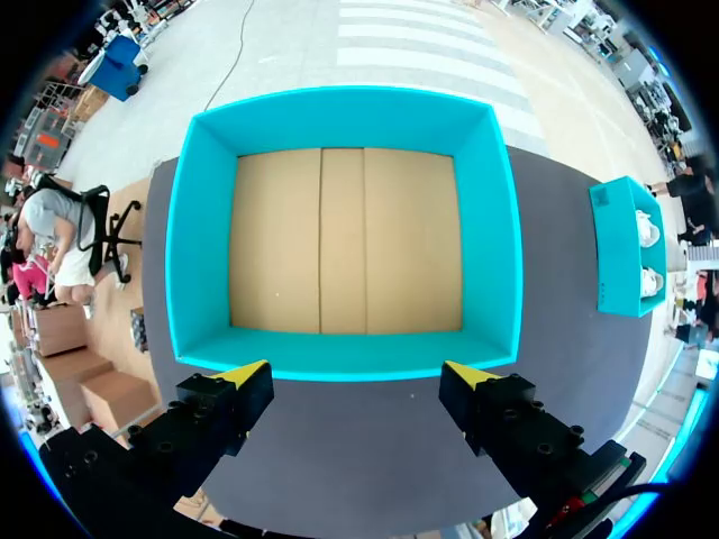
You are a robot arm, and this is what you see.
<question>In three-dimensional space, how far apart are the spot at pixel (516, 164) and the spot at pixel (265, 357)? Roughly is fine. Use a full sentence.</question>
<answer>The vector from the spot at pixel (516, 164) to the spot at pixel (265, 357) has a length of 0.51 m.</answer>
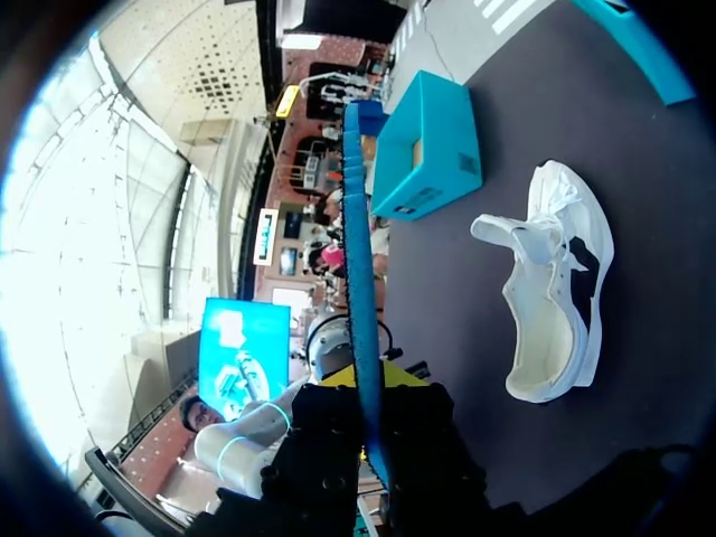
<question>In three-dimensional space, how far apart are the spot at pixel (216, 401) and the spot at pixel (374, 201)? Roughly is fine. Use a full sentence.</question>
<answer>The vector from the spot at pixel (216, 401) to the spot at pixel (374, 201) has a length of 1.54 m.</answer>
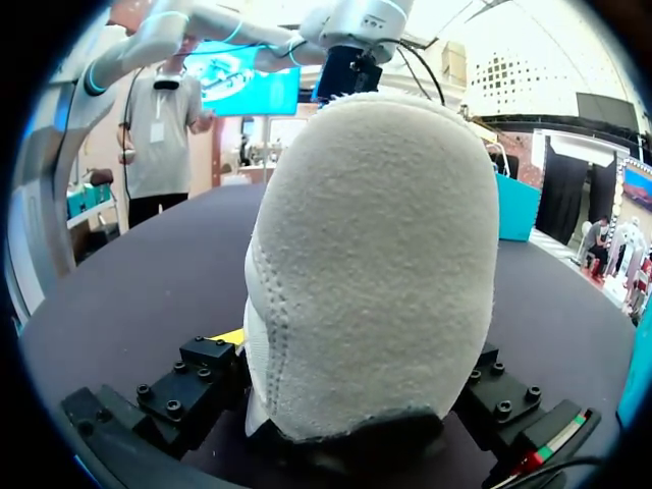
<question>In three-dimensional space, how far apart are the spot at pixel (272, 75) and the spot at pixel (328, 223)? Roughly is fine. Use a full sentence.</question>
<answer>The vector from the spot at pixel (272, 75) to the spot at pixel (328, 223) has a length of 1.64 m.</answer>
